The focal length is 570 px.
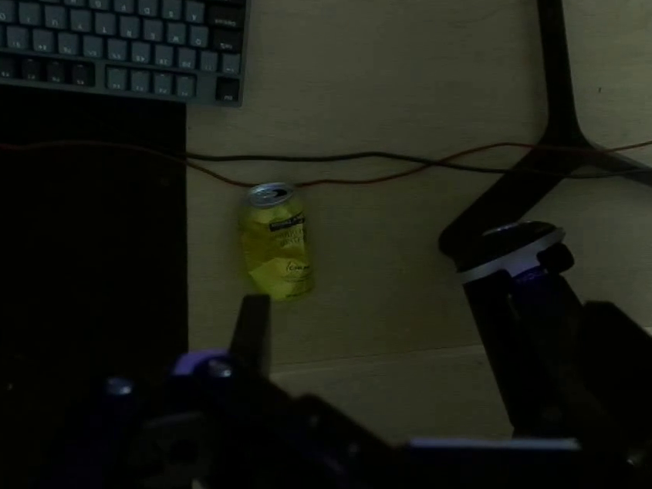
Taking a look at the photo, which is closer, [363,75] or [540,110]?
[363,75]

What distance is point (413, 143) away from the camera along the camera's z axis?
616 millimetres

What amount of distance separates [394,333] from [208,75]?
0.394 meters

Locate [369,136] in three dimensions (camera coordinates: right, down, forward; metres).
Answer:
(0.045, -0.114, 0.599)

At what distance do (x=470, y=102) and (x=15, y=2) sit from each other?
0.437 metres

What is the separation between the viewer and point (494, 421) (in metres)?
0.858

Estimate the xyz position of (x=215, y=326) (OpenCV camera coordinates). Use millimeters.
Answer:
(-130, 97, 664)

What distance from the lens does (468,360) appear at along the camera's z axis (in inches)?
30.51

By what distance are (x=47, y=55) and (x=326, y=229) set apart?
31.8cm

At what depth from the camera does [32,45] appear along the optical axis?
1.565 ft

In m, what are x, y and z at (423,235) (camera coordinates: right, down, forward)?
(0.115, -0.010, 0.672)

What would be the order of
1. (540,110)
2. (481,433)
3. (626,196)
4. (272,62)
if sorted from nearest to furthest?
(272,62) → (540,110) → (626,196) → (481,433)

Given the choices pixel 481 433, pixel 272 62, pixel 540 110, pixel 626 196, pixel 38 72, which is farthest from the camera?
pixel 481 433

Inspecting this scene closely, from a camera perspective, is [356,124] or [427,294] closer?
[356,124]

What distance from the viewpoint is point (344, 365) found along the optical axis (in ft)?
2.388

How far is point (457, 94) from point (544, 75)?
0.103 m

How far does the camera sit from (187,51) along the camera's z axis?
19.84 inches

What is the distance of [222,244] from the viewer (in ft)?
2.022

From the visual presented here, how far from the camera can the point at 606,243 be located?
2.452ft

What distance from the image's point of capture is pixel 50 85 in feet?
1.616

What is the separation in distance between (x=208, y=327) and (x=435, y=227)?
0.292 meters

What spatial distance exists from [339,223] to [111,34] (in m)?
0.294
